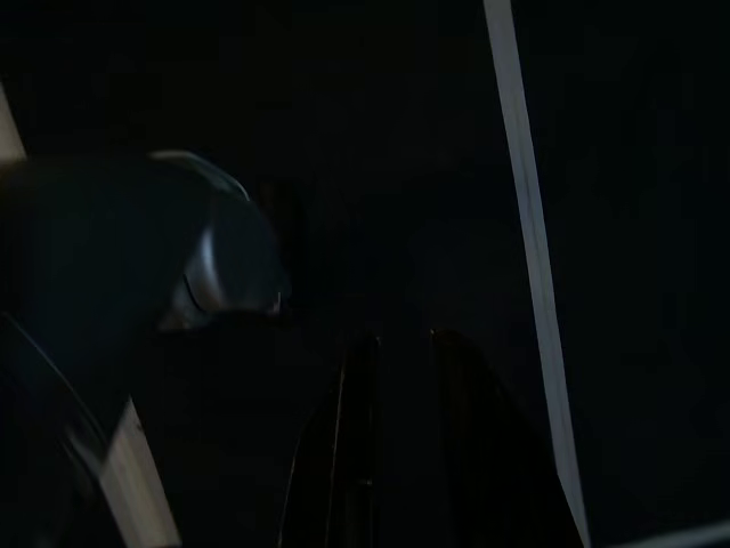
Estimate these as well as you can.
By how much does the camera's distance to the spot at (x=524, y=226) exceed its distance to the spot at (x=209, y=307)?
39.8cm
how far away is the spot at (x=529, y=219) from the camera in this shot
61.8cm
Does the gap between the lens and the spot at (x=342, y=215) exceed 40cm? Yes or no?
yes
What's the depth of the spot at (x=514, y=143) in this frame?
60.2cm
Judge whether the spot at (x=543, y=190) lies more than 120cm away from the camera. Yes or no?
no
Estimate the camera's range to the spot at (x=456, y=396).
8.2cm
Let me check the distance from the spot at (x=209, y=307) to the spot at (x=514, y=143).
50.1cm
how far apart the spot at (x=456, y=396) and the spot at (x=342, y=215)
53.7cm
